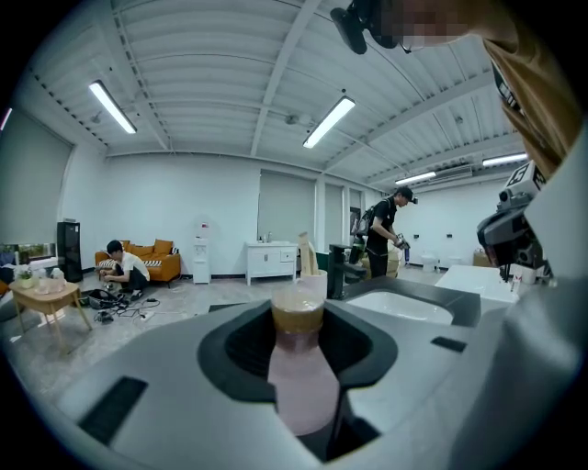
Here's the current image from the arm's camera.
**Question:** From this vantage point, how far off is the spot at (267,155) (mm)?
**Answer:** Maybe 2740 millimetres.

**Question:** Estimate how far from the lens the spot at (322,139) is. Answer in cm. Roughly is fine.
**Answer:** The camera is 236 centimetres from the spot at (322,139).

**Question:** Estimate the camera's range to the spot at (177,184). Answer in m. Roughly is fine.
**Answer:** 2.22 metres or so.

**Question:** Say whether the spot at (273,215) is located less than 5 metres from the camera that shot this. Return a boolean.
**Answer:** True

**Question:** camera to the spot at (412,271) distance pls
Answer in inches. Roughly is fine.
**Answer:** It's roughly 125 inches from the lens.

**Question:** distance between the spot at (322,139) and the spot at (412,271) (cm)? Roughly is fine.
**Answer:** Close to 413 centimetres.

